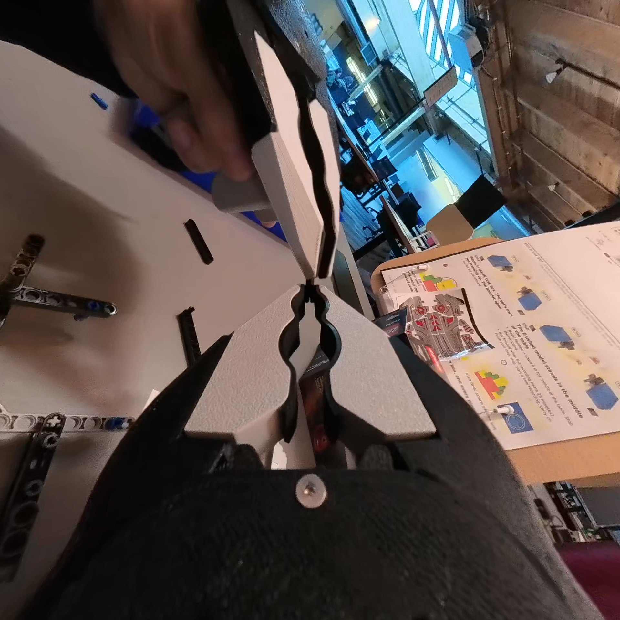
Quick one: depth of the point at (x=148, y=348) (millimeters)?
Its depth is about 198 mm.
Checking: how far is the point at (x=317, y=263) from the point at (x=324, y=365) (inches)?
It's about 7.6 in.
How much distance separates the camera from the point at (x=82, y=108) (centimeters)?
About 25.9 cm from the camera.
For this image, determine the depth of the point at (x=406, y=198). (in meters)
I'd estimate 4.390 m.
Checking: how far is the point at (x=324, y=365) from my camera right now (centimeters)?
It's roughly 30.3 cm from the lens.
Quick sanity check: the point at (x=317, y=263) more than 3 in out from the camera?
yep
